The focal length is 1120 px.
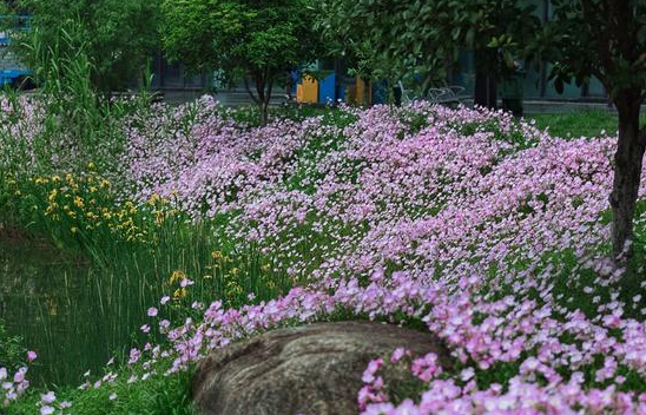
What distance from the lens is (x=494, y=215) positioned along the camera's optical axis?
40.4 ft

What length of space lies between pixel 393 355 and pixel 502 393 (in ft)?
1.80

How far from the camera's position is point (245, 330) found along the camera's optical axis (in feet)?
23.3

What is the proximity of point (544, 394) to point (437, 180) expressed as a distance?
396 inches

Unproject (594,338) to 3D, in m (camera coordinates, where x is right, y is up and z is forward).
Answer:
(1.42, -0.69, 5.84)

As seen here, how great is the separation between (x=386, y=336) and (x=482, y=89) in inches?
576

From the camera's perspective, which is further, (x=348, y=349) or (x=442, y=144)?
(x=442, y=144)

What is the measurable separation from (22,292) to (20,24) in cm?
1310

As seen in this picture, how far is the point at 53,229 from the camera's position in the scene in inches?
555

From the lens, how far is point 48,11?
70.3 feet

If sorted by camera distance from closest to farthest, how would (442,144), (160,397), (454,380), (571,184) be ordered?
(454,380), (160,397), (571,184), (442,144)

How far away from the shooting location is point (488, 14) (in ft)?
24.7

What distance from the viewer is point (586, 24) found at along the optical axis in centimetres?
801

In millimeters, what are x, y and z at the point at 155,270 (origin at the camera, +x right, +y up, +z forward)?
(-1630, -612, 10892)

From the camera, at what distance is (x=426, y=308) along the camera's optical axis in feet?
21.0

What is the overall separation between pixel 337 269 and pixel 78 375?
3.61 m

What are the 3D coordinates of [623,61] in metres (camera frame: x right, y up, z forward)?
(1.91, 0.93, 7.09)

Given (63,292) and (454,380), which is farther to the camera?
(63,292)

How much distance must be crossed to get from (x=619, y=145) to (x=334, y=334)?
3.56 m

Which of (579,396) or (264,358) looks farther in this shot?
(264,358)

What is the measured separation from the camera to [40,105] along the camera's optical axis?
52.8 feet

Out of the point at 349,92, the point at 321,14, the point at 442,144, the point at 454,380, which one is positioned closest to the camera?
the point at 454,380

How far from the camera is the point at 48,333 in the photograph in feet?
32.2
